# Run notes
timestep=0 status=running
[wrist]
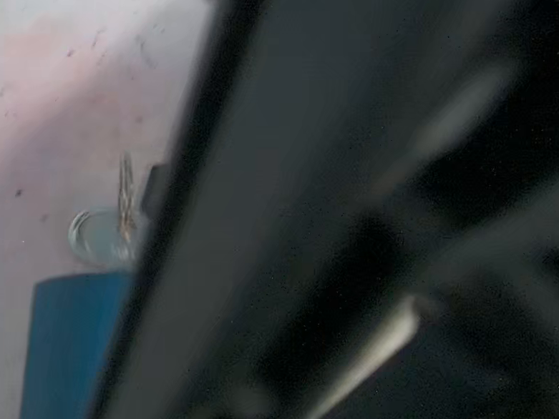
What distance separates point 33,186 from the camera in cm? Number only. 22.2
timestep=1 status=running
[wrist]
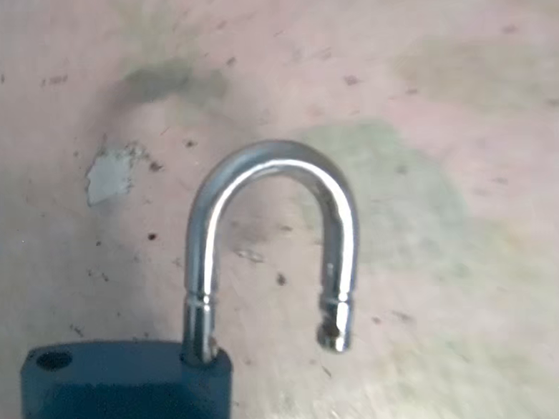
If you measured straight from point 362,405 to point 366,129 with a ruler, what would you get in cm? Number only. 6.2
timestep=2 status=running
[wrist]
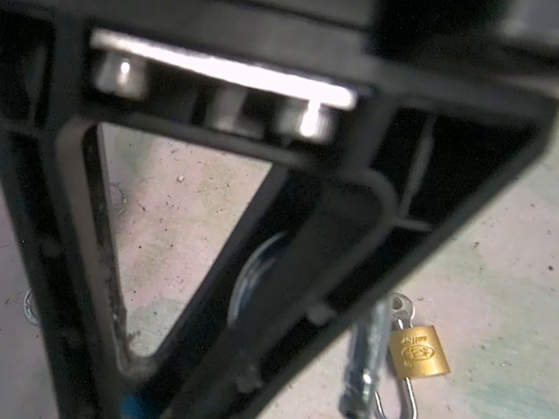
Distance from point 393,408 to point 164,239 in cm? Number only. 13.6
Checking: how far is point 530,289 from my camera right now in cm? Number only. 27.1
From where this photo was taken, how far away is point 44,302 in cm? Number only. 6.5
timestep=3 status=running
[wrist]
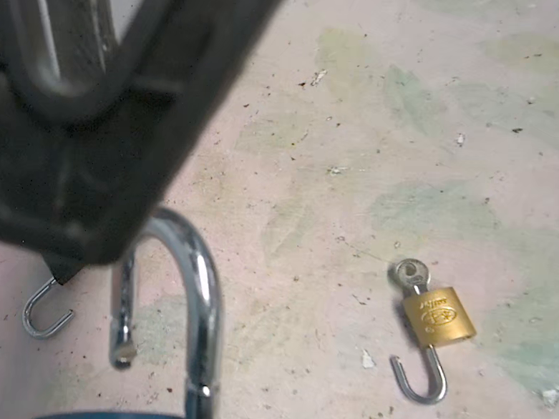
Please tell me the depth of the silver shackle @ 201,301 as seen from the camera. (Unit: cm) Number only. 9.0
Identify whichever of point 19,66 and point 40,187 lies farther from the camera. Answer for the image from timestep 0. point 19,66
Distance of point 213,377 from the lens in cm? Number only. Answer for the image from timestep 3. 8.6
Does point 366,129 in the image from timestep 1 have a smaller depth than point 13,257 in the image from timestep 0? yes
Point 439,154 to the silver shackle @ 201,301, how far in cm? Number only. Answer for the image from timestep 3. 21.1
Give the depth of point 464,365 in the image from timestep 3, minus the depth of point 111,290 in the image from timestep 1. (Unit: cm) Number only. 12.4
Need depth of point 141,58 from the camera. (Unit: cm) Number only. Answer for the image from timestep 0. 27.4
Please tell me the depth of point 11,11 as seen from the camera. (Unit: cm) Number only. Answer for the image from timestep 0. 27.6
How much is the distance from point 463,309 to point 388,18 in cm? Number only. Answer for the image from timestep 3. 16.5
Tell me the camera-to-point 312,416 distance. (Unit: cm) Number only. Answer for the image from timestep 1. 12.9
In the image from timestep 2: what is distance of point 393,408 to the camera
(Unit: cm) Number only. 25.2
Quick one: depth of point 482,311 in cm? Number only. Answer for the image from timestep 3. 24.5
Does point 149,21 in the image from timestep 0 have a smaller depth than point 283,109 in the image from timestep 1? no
